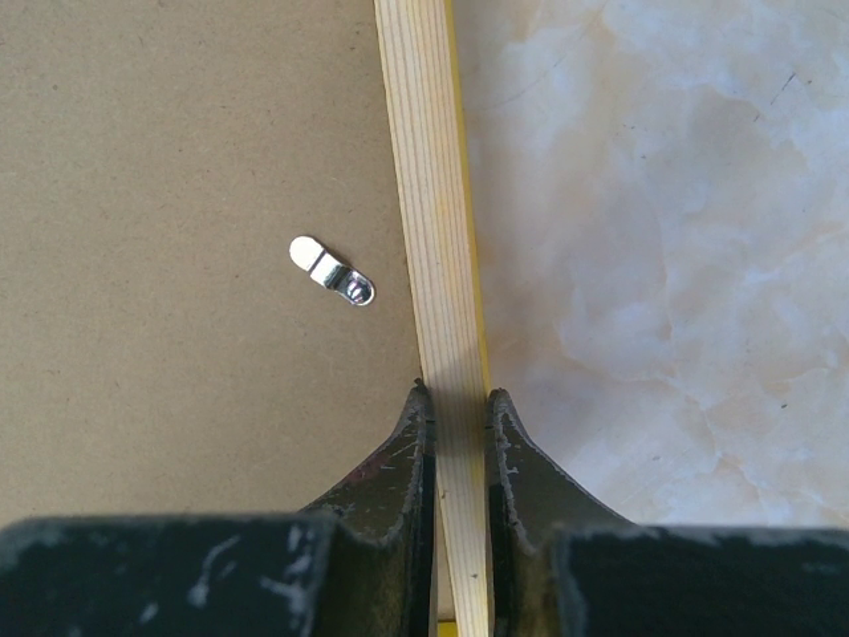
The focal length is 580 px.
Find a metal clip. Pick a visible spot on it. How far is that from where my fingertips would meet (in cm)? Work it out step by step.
Where the fingertips would meet: pixel (467, 401), depth ≈ 14.9 cm
Metal clip: pixel (328, 271), depth ≈ 15.0 cm
Forward = object depth − fingertip depth = 15.0 − 14.9 = 0.1 cm
Right of the fingertips ≈ -3.7 cm
Down from the fingertips ≈ -3.4 cm
Straight-line distance = √(forward² + right² + down²) = √(0.1² + (-3.7)² + (-3.4)²) = 5.0 cm
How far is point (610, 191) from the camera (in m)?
0.145
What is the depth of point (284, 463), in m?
0.169
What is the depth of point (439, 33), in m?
0.121
